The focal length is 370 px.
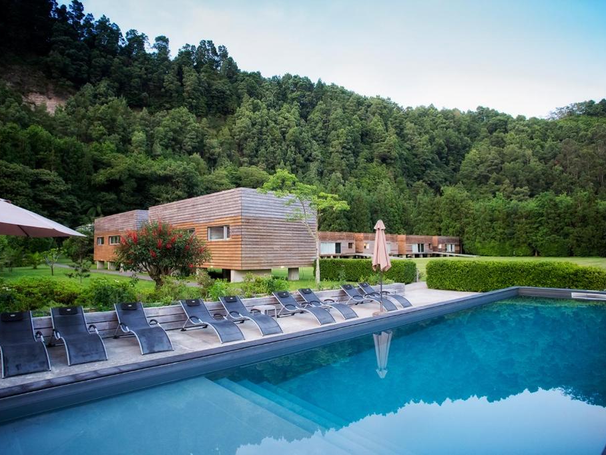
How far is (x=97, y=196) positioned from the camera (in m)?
40.0

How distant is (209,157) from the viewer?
2115 inches

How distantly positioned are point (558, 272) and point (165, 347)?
12.9 m

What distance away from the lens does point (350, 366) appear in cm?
566

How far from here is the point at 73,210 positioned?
1435 inches

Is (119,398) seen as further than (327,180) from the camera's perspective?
No

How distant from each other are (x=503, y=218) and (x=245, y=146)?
3544 cm

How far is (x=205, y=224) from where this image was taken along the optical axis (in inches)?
632

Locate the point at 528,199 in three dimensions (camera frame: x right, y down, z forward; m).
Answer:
(24.78, -3.08, 41.44)

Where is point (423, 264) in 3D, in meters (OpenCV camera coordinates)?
(7.89, 2.41, 24.52)

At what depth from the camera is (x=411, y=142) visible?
5833cm

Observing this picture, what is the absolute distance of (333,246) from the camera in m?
28.4

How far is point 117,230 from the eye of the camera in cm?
2258

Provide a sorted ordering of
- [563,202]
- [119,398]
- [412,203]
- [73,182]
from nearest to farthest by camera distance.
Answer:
[119,398] → [563,202] → [73,182] → [412,203]

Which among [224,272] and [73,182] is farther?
[73,182]

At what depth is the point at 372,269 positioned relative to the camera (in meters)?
15.4

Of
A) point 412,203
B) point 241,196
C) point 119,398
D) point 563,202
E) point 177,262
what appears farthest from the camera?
point 412,203

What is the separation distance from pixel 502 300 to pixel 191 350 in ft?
34.7

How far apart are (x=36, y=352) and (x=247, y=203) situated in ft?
34.7

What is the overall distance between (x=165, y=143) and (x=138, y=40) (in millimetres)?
29317

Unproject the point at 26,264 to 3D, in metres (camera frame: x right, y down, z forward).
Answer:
(-15.08, 2.03, 19.46)

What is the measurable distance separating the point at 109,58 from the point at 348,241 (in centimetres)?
5613

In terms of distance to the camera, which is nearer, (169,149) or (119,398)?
(119,398)
